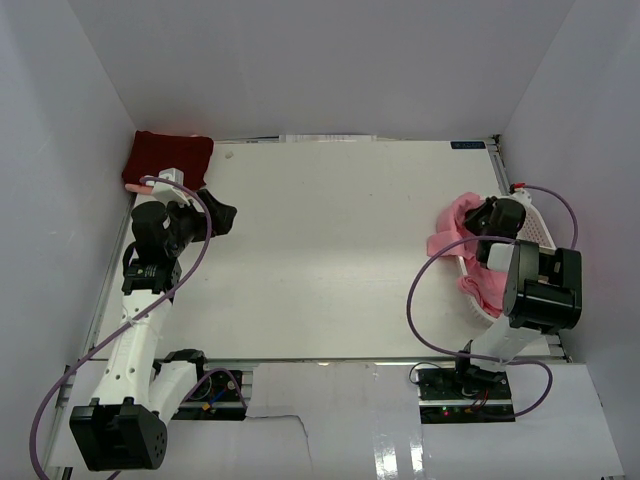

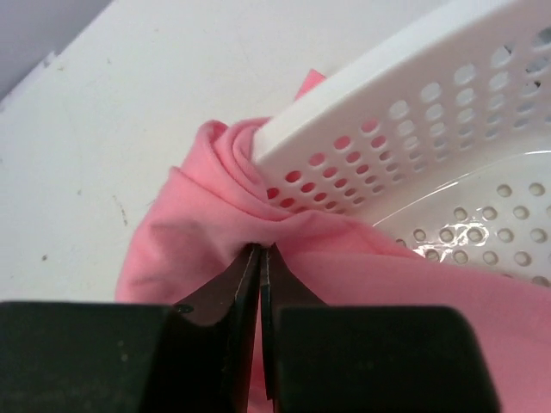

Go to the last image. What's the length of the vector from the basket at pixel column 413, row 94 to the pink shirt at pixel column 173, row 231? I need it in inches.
Roughly 4.0 inches in a straight line.
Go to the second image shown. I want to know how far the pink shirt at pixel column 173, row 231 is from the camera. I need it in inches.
It's about 5.4 inches away.
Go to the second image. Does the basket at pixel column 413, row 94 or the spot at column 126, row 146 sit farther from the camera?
It's the spot at column 126, row 146.
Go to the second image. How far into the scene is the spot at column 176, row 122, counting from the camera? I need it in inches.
Its depth is about 10.7 inches.
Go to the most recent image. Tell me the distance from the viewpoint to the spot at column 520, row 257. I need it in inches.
6.0 inches.
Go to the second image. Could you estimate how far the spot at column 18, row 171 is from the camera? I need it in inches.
Looks like 14.6 inches.
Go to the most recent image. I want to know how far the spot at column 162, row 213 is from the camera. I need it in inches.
Depth: 5.4 inches.
